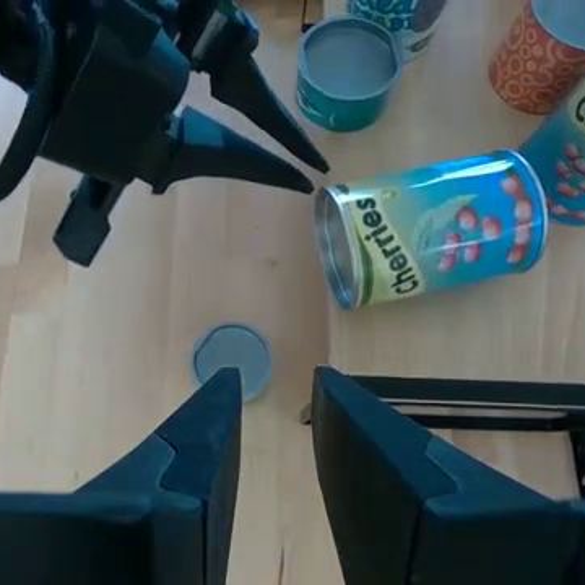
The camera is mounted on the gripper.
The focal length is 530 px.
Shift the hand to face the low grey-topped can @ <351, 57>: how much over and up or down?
right: 7.0 cm / up: 8.5 cm
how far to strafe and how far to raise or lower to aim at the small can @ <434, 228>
right: 9.1 cm / up: 0.0 cm
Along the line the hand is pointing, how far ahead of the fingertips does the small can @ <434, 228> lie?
15.4 cm
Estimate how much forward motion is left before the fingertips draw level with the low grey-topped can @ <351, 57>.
26.8 cm
